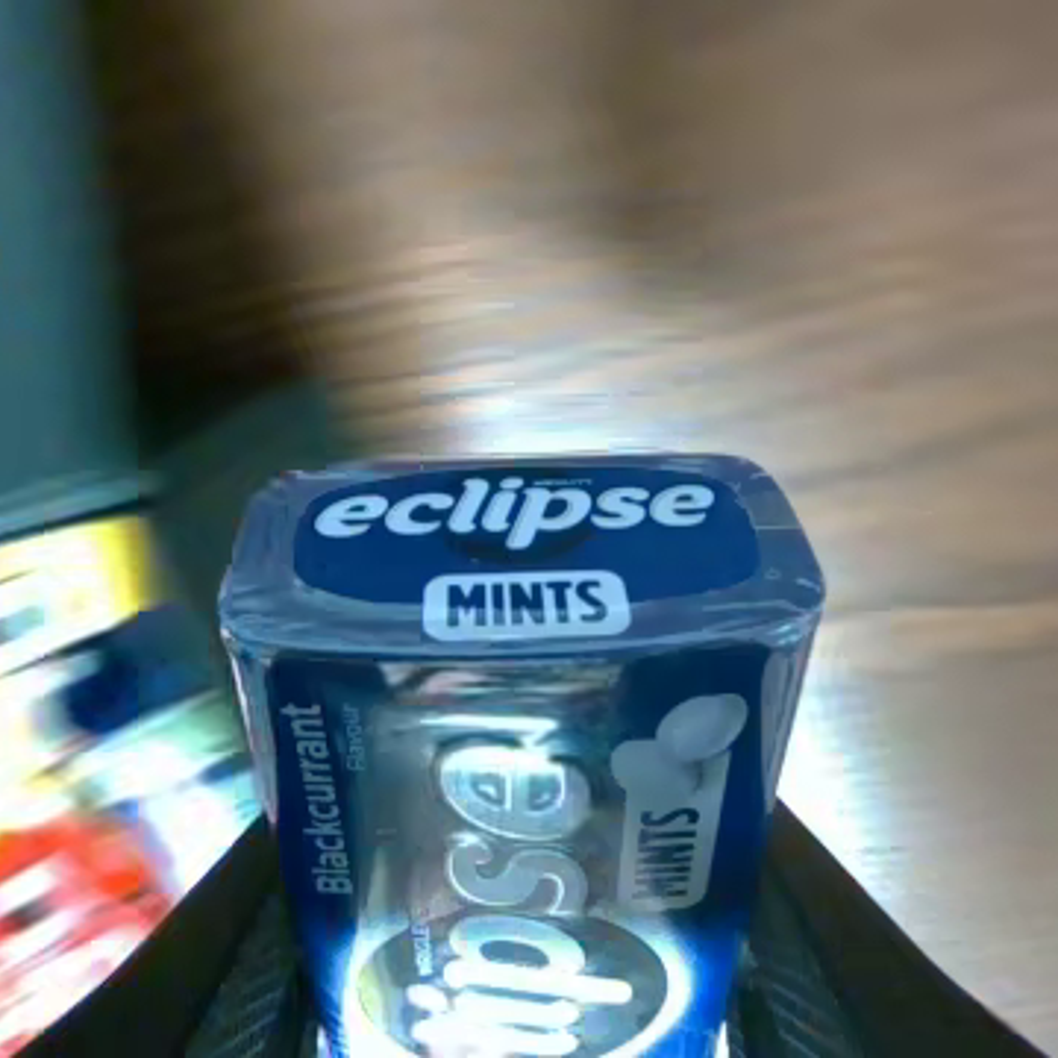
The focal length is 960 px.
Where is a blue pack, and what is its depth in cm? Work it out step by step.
Location: (518, 627)
Opposite edges: (257, 756), (780, 756)
Size in the image = 780 - 257 = 523 px
Actual size ≈ 3.7 cm
Distance = focal length * actual size / size in the image = 960 * 3.7 / 523 = 6.8 cm
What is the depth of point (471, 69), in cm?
17.2
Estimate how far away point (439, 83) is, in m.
0.174
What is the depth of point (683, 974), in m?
0.077
